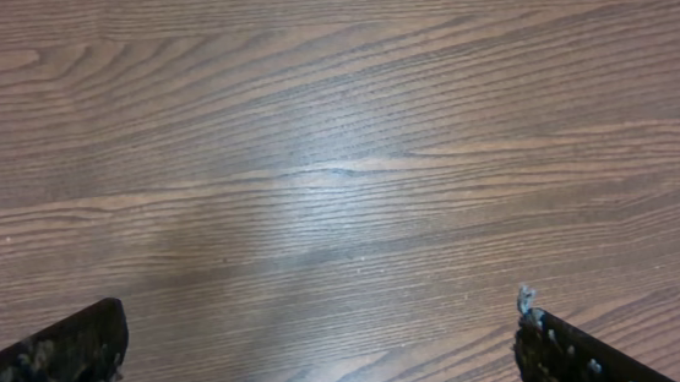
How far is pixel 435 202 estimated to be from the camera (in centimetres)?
35.1

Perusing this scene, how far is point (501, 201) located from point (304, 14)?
0.793ft

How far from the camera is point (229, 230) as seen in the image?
31.9cm

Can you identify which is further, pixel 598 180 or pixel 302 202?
pixel 598 180

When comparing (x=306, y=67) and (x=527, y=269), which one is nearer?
(x=306, y=67)

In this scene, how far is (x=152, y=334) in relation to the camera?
304mm

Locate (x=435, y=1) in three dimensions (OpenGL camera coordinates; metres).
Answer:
(0.088, 0.175, -0.366)

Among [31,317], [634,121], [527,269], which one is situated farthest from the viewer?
[634,121]

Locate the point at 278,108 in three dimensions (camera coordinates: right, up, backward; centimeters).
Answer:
(-5.2, 7.0, -33.3)

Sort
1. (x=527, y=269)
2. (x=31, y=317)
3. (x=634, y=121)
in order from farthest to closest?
(x=634, y=121) → (x=527, y=269) → (x=31, y=317)

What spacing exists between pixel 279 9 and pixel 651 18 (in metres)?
0.373

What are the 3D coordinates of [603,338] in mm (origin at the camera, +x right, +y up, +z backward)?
(241, -135, -370)

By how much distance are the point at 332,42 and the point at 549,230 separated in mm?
260

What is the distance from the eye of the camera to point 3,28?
0.300 meters

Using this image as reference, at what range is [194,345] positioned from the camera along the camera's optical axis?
0.309 m

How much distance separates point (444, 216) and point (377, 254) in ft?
0.223

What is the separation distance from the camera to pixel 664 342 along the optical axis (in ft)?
1.249

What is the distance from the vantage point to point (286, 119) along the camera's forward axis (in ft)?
1.094

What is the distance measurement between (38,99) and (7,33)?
0.191 ft

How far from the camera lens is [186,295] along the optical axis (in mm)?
310

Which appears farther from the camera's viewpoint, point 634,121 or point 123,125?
point 634,121

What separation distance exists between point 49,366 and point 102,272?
0.269 m

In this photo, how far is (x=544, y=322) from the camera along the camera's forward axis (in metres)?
0.087
